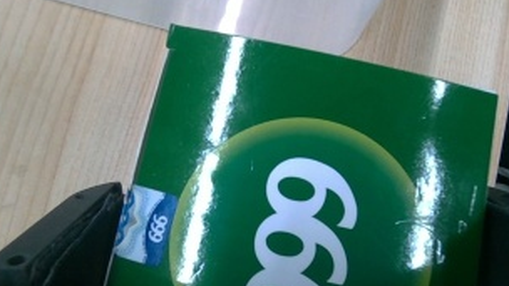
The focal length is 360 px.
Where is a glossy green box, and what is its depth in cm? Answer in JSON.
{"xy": [315, 154], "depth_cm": 7.8}
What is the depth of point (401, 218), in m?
0.076
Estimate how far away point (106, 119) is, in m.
0.159
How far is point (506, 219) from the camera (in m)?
0.071
